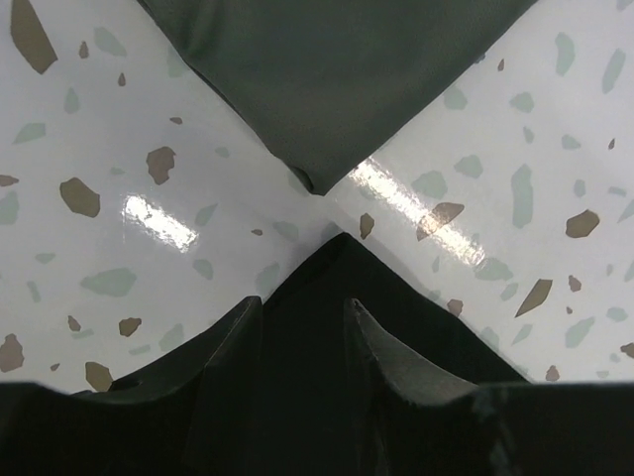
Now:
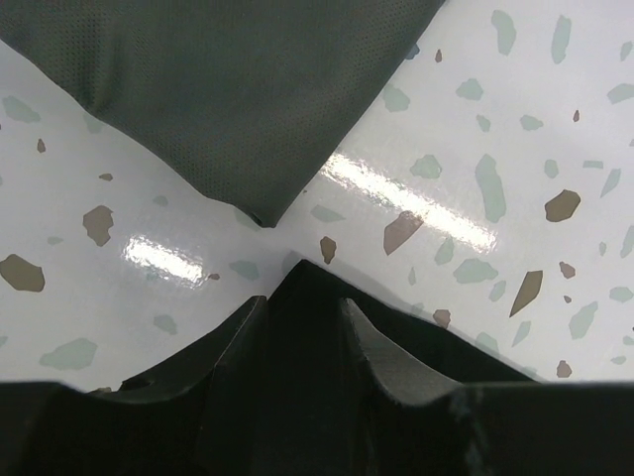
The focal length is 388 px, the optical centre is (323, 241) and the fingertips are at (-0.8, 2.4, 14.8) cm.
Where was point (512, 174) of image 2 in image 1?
[544, 186]
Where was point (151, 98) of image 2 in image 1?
[242, 54]
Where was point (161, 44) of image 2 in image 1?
[260, 5]
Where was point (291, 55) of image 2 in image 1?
[378, 38]
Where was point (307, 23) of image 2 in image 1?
[398, 12]
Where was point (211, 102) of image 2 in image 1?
[295, 68]
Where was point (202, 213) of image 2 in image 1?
[258, 171]
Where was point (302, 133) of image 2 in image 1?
[372, 113]
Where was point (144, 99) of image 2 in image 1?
[235, 53]
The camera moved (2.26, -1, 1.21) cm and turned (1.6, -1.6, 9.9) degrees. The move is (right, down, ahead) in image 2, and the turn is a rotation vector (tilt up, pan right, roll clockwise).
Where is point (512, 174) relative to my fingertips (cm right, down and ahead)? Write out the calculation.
Same point in image 1: (544, 186)
Lens distortion: small
Without the rotation = (544, 186) rotated by (-1.6, 1.6, -9.9) degrees = (545, 158)
Parallax in x = 545 - 512 = 33 px
Pixels from centre = 545 - 323 = 222 px
Depth = (focal length × move right - pixels from centre × move ahead) / parallax = (388 × 2.26 - 222 × 1.21) / 33 = (876.88 - 268.62) / 33 = 608.26 / 33 = 18.4 cm
Right of the camera = (x - centre x) × depth / focal length = (512 - 323) × 18.4 / 388 = 9.0 cm
Down from the camera = (y - centre y) × depth / focal length = (174 - 241) × 18.4 / 388 = -3.2 cm
Offset = (right, down, depth) - fingertips = (9.0, -3.2, 18.4) - (-0.8, 2.4, 14.8) = (9.8, -5.6, 3.6) cm
Would closing now pinch that exact spot? no
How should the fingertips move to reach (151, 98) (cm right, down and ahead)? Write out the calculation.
Same point in image 1: (242, 54)
Lens distortion: small
Without the rotation = (242, 54) rotated by (-1.6, 1.6, -9.9) degrees = (225, 84)
Parallax in x = 225 - 151 = 74 px
Pixels from centre = 225 - 323 = -98 px
Depth = (focal length × move right - pixels from centre × move ahead) / parallax = (388 × 2.26 - (-98) × 1.21) / 74 = (876.88 - (-118.58)) / 74 = 995.46 / 74 = 13.5 cm
Right of the camera = (x - centre x) × depth / focal length = (151 - 323) × 13.5 / 388 = -6.0 cm
Down from the camera = (y - centre y) × depth / focal length = (98 - 241) × 13.5 / 388 = -5.0 cm
Offset = (right, down, depth) - fingertips = (-6.0, -5.0, 13.5) - (-0.8, 2.4, 14.8) = (-5.2, -7.4, -1.3) cm
Would closing now pinch that exact spot? no
